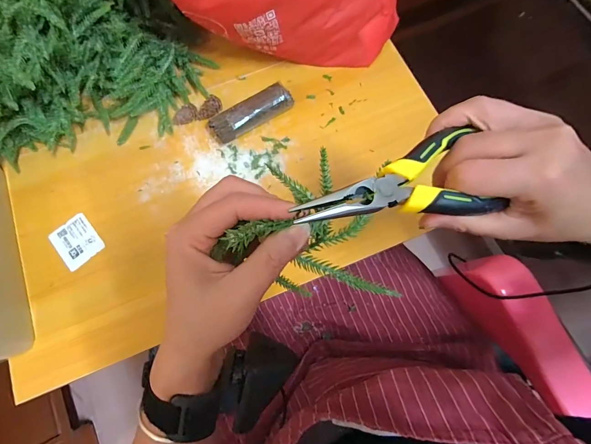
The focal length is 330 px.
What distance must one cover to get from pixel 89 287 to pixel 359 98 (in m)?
0.42

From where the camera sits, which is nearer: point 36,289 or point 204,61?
point 36,289

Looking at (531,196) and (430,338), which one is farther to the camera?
(430,338)

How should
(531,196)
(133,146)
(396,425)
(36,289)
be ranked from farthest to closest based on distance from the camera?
(133,146) > (36,289) > (396,425) > (531,196)

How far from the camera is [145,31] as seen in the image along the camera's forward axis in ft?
1.40

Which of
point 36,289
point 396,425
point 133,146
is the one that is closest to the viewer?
point 396,425

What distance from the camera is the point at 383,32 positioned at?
0.47 metres

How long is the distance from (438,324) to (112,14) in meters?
0.58

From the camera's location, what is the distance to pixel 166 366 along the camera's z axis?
199mm

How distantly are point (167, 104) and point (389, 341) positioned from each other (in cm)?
42.5

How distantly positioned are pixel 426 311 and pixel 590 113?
15.88 inches

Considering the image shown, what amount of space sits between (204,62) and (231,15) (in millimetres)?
119

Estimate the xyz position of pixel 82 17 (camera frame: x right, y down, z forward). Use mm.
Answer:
(-262, -251, 387)

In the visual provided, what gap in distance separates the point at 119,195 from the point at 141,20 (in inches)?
9.59

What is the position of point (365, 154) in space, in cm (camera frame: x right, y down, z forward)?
(8.9, -8.8, 44.5)

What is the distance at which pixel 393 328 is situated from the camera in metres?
0.44

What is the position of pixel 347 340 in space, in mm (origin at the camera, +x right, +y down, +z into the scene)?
(64, 152, 436)

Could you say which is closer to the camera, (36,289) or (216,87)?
(36,289)

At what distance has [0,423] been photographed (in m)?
0.54

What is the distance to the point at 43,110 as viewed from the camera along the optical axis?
0.41 metres

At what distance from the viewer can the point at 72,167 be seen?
42.1 cm

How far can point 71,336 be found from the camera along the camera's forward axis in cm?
36.0

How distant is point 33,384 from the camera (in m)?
0.34
